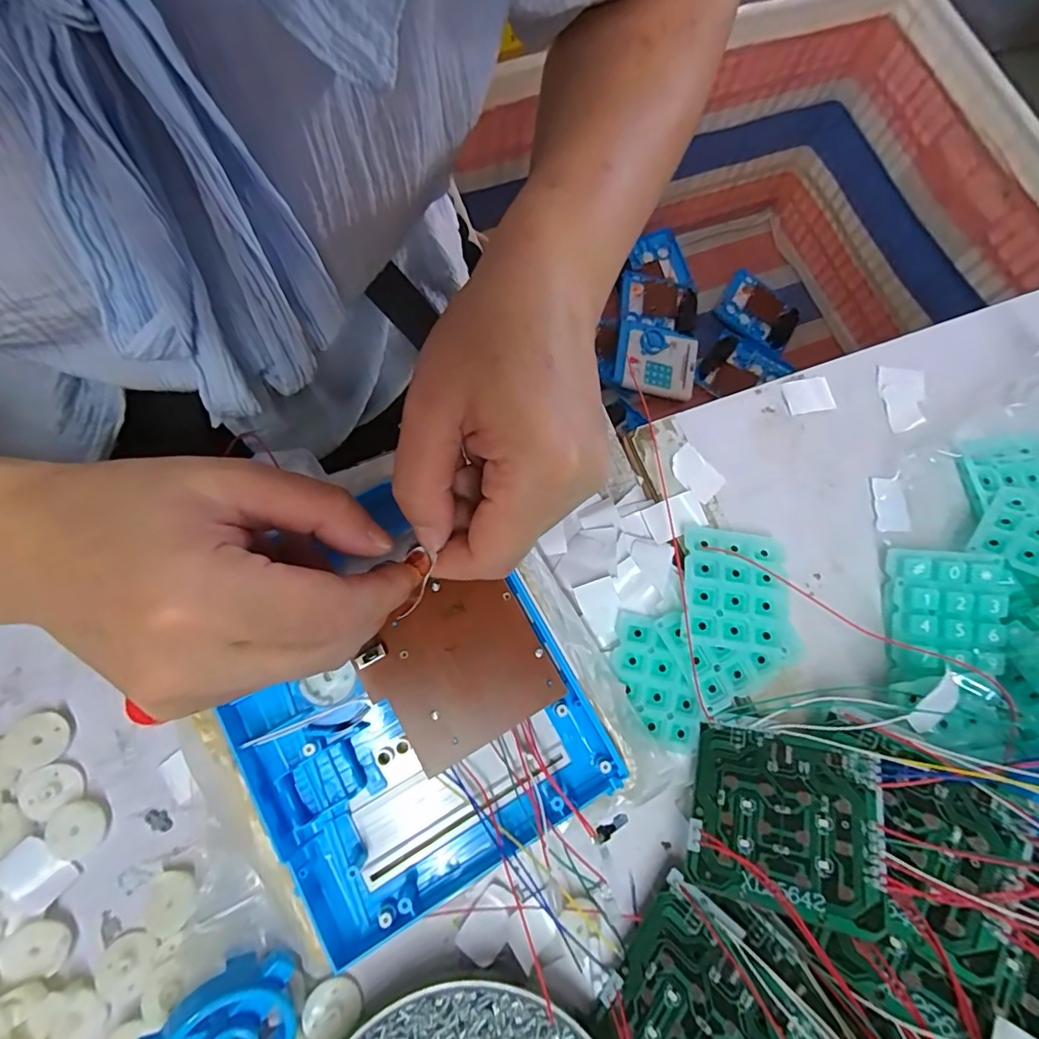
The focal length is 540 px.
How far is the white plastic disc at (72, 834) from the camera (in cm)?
23.7
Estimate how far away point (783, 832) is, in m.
0.23
